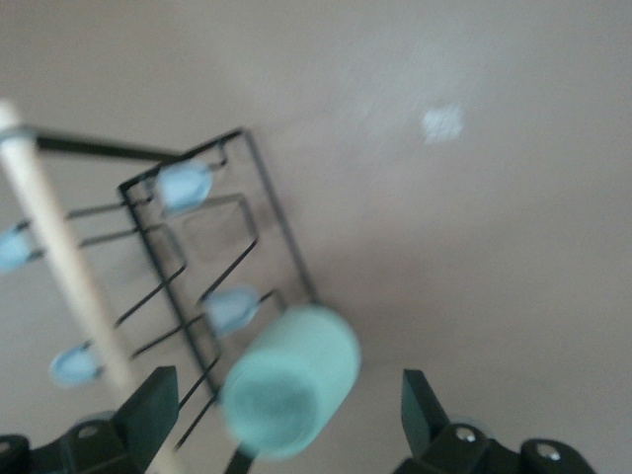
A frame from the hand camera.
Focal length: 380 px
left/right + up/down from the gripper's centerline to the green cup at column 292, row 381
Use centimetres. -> 0.4 centimeters to the left and 3.7 centimeters down
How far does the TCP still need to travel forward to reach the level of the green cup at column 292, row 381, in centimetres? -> ~6.8 centimeters
